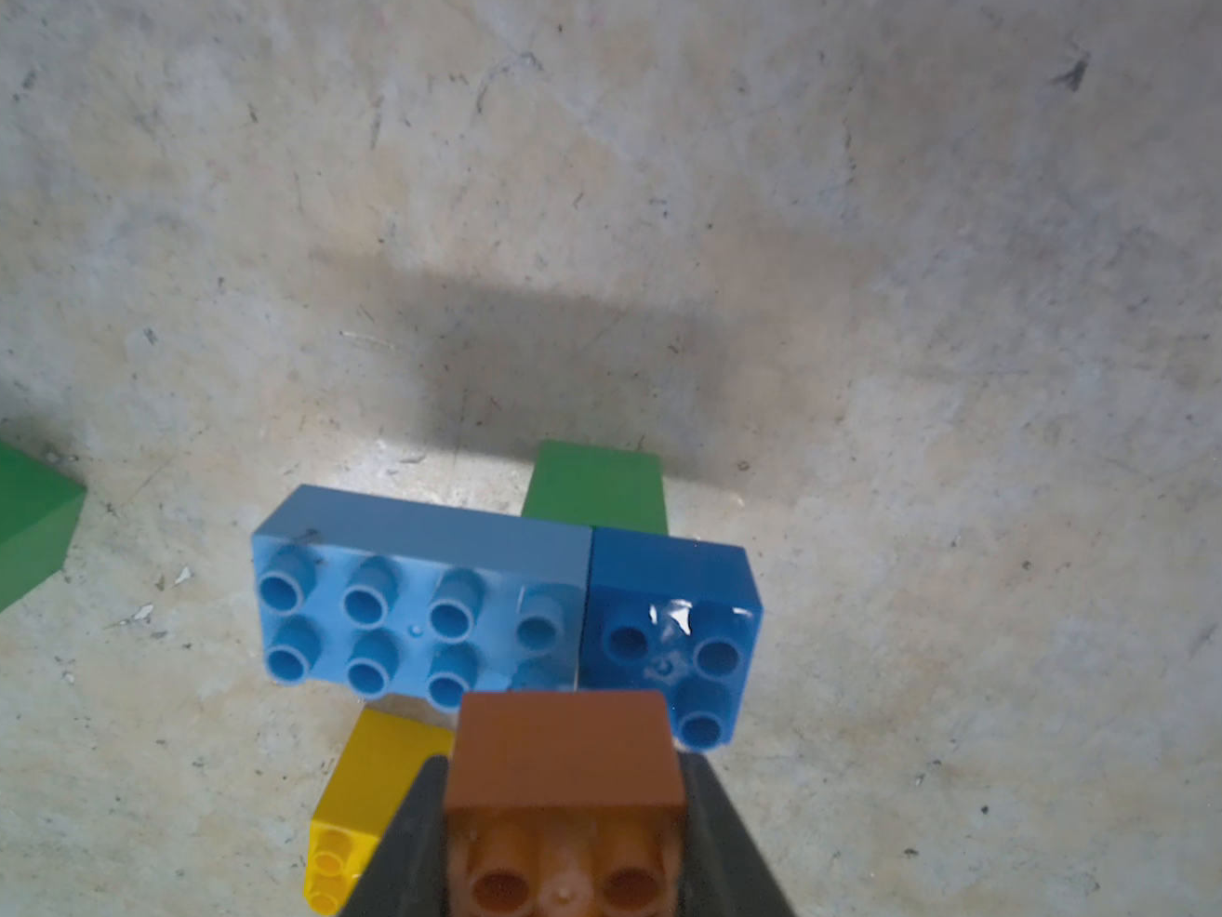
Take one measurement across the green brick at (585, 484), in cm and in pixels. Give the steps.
True size ≈ 3.3 cm
Edges: (531, 478), (664, 495)
Size in pixels = √((664 - 531)² + (495 - 478)²) = 134 px
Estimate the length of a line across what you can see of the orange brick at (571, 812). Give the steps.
True size ≈ 3.0 cm
Edges: (445, 812), (684, 812)
Size in pixels = 684 - 445 = 239 px
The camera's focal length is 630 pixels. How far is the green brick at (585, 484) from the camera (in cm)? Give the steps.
Distance from the camera = focal length · true size / size in pixels = 630 · 3.3 / 134 = 15.5 cm
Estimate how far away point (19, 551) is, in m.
0.174
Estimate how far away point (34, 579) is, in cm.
19.0
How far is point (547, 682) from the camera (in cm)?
12.2
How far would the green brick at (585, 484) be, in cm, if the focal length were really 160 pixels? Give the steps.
Distance from the camera = focal length · true size / size in pixels = 160 · 3.3 / 134 = 3.9 cm
